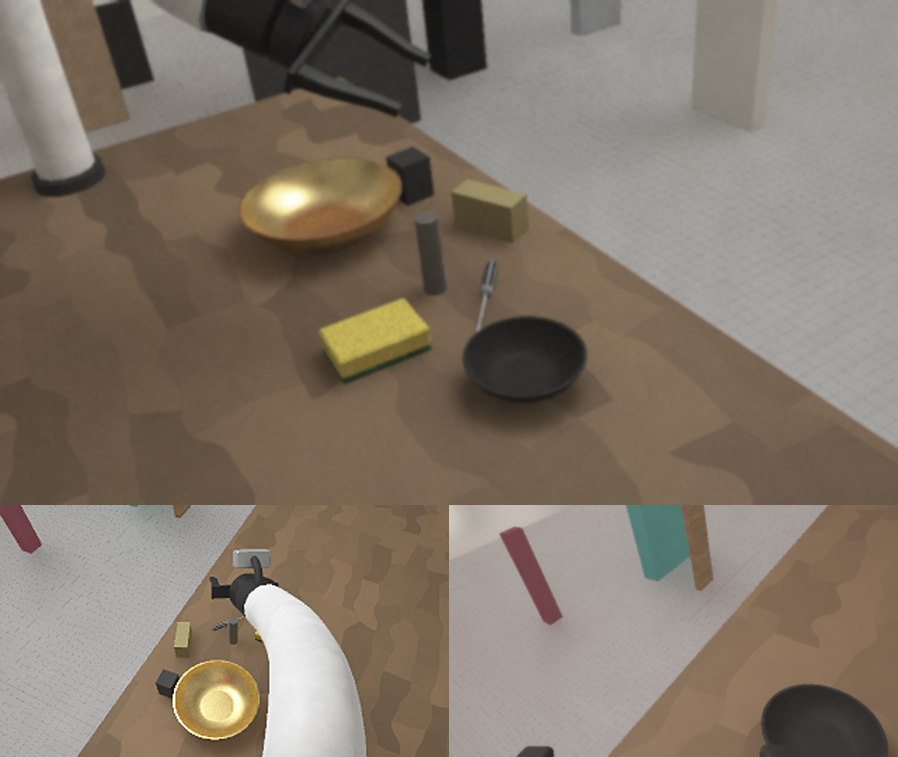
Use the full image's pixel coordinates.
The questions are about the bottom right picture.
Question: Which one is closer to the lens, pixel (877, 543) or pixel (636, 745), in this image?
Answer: pixel (636, 745)

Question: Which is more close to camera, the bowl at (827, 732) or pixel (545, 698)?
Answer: the bowl at (827, 732)

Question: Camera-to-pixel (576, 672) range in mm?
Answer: 1809 mm

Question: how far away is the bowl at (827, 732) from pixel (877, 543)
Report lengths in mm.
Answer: 442 mm

